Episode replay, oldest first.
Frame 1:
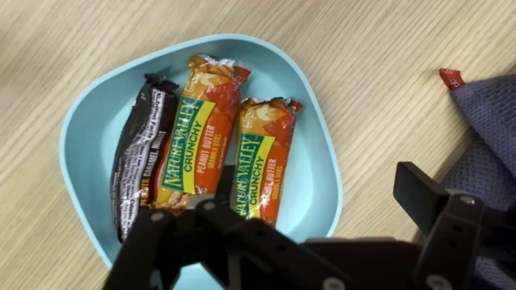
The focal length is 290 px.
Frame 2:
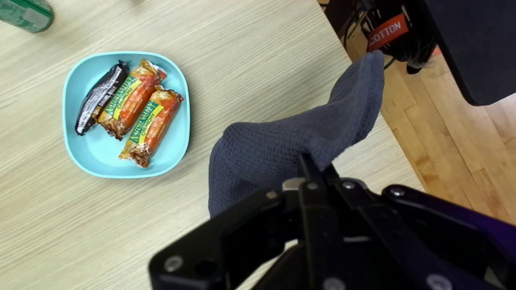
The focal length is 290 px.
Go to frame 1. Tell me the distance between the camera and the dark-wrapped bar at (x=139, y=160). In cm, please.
20.9 cm
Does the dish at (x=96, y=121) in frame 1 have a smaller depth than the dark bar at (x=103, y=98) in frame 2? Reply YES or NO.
YES
